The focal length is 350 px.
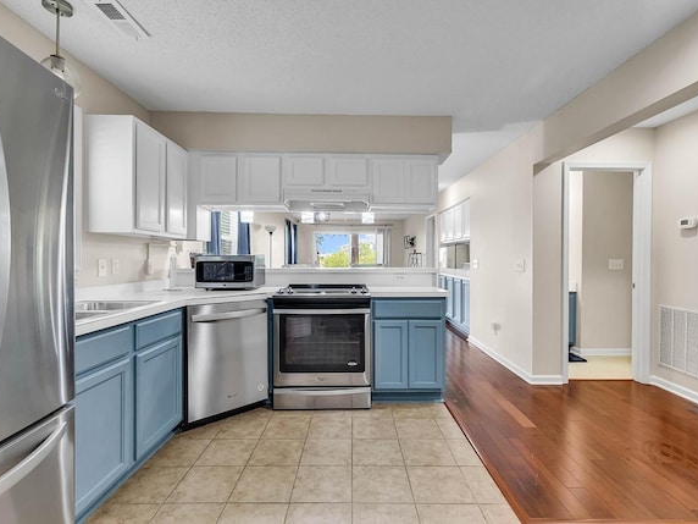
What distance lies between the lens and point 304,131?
326 centimetres

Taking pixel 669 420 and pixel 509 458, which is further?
pixel 669 420

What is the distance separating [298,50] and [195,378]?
7.51 ft

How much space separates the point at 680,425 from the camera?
251 cm

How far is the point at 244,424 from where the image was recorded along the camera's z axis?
8.52 ft

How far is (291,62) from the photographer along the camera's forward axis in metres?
2.38

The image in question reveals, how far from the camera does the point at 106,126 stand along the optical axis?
2.42 metres

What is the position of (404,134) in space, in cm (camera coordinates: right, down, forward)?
(51, -117, 327)

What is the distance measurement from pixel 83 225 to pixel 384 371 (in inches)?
95.3

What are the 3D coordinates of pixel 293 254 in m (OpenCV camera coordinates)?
(-1.23, -0.16, 7.89)

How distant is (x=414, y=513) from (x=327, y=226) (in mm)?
7161

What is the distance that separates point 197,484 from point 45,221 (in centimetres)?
157

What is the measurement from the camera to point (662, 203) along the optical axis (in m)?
3.28

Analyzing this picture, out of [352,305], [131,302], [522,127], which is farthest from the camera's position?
[522,127]

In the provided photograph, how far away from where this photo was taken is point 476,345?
482 centimetres

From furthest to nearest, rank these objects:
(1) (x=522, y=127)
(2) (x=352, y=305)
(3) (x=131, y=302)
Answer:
1. (1) (x=522, y=127)
2. (2) (x=352, y=305)
3. (3) (x=131, y=302)

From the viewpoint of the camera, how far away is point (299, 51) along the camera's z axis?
2246 millimetres

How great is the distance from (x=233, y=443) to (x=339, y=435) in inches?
27.5

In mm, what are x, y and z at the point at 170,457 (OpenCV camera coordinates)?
(-1089, 1190, 2172)

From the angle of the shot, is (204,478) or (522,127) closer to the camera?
(204,478)

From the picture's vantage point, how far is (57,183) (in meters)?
1.12

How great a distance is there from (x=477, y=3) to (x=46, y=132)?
1.96 meters

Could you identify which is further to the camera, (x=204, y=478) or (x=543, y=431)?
(x=543, y=431)
